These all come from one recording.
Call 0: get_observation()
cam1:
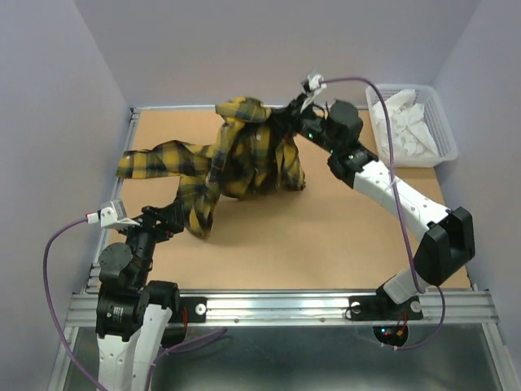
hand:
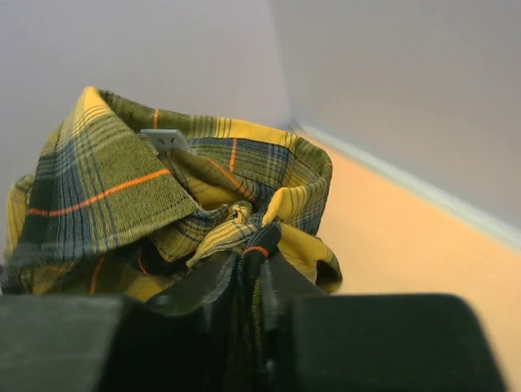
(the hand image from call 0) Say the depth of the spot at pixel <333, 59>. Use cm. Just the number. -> 62.3
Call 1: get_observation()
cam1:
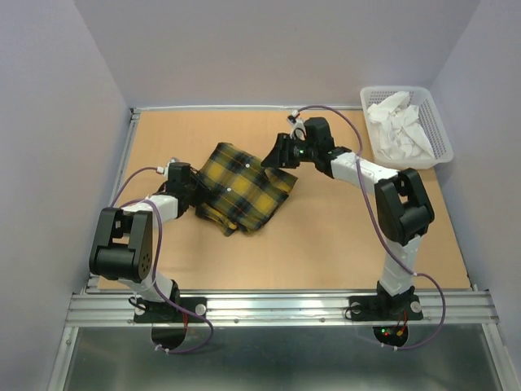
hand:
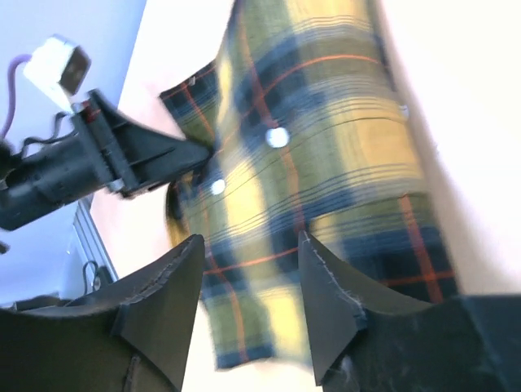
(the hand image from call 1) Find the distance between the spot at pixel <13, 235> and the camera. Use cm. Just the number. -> 66.4
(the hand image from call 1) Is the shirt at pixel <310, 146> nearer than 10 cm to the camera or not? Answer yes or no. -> no
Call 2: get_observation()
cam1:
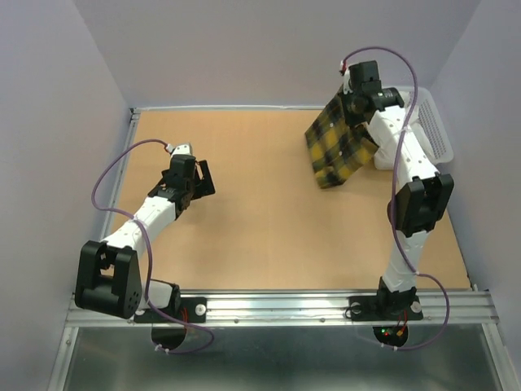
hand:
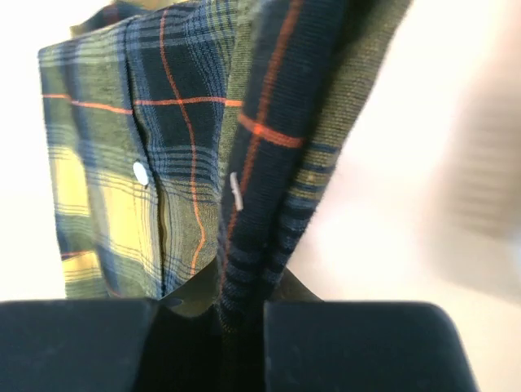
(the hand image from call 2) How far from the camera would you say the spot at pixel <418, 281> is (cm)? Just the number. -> 27.7
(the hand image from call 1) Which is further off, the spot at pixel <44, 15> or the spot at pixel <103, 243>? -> spot at pixel <103, 243>
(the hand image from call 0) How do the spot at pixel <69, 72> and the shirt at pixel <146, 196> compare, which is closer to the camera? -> shirt at pixel <146, 196>
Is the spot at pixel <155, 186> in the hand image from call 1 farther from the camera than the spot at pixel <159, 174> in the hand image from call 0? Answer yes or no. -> yes
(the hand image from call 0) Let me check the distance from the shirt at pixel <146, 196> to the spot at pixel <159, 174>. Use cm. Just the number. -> 1.1
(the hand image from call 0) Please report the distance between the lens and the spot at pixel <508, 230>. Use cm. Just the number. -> 50.0
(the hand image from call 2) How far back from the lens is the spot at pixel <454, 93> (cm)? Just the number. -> 24.2
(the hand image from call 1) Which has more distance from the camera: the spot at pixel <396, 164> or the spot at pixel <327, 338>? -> spot at pixel <396, 164>
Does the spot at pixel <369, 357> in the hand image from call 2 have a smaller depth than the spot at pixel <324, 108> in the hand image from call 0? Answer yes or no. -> yes
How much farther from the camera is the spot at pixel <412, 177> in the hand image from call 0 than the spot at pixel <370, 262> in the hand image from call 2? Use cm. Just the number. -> 34.2
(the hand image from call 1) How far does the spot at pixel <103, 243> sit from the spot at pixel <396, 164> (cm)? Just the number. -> 58.7
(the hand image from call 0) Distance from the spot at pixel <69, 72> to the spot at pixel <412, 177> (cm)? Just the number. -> 64.6
